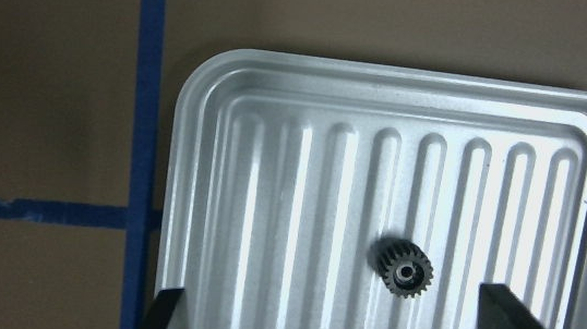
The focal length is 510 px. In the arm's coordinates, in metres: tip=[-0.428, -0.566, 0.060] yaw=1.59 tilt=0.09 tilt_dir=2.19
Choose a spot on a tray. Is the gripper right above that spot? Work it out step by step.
Tray: pixel (308, 158)
Where the gripper would land: (309, 241)
Gap right in the image: about 0.001 m
Gap up in the image: about 0.037 m
Image right, in the arm's axes = (cos(yaw), sin(yaw)) = (cos(1.59), sin(1.59)) = (-0.019, 1.000)
Image up, in the arm's axes = (-sin(yaw), cos(yaw)) = (-1.000, -0.019)
Move = gap right * image right + gap up * image up = 0.001 * (-0.019, 1.000) + 0.037 * (-1.000, -0.019) = (-0.037, 0.000) m
Target = tip + move = (-0.428, -0.566) + (-0.037, 0.000) = (-0.465, -0.566) m
Length of the move = sqrt((-0.037)^2 + 0.000^2) = 0.037 m
Lined up (within 0.02 m)? 0.037 >= 0.02, so no
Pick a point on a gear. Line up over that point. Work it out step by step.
Gear: pixel (405, 267)
Where the gripper would land: (309, 241)
Gap right in the image: about 0.042 m
Gap up in the image: about -0.013 m
Image right, in the arm's axes = (cos(yaw), sin(yaw)) = (cos(1.59), sin(1.59)) = (-0.019, 1.000)
Image up, in the arm's axes = (-sin(yaw), cos(yaw)) = (-1.000, -0.019)
Move = gap right * image right + gap up * image up = 0.042 * (-0.019, 1.000) + (-0.013) * (-1.000, -0.019) = (0.012, 0.042) m
Target = tip + move = (-0.428, -0.566) + (0.012, 0.042) = (-0.416, -0.524) m
Length of the move = sqrt(0.012^2 + 0.042^2) = 0.044 m
Lined up before the move (within 0.02 m)? 0.044 >= 0.02, so no
